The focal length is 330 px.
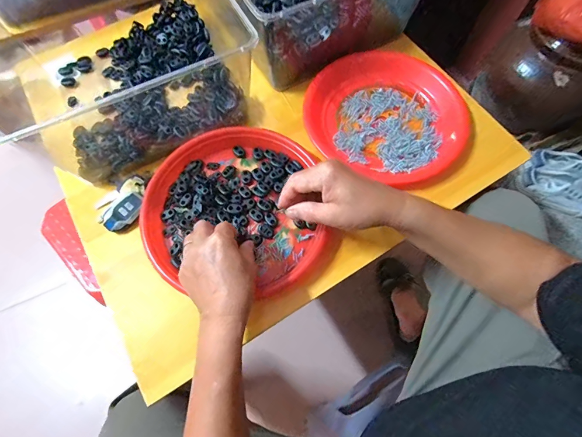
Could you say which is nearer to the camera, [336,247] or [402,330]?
[336,247]

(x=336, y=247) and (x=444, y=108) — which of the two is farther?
(x=444, y=108)

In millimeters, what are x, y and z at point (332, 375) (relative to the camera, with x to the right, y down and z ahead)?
(105, 394, 825)

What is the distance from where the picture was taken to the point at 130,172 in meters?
0.462

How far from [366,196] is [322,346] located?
641mm

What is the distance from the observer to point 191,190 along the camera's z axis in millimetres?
445

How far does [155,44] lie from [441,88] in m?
0.466

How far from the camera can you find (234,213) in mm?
430

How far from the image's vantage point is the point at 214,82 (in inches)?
20.27

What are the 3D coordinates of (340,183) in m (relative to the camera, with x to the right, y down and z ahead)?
(0.048, -0.034, 0.315)

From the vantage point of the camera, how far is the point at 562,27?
0.747 m

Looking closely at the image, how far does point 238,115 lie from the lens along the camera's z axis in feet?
1.564

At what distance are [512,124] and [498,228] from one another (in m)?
0.803

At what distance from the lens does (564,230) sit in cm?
89.9

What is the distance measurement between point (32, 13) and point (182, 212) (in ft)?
1.672

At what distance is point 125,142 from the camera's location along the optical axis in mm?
454

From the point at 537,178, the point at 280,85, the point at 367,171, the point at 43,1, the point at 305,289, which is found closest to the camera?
the point at 305,289

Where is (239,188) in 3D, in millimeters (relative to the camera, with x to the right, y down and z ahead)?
(-71, -42, 454)

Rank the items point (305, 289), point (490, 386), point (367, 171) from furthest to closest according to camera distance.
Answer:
point (367, 171), point (305, 289), point (490, 386)

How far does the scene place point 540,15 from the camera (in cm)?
77.7

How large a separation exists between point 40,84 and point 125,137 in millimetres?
223

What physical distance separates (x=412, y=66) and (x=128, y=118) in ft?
1.449

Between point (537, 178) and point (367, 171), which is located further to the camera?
point (537, 178)
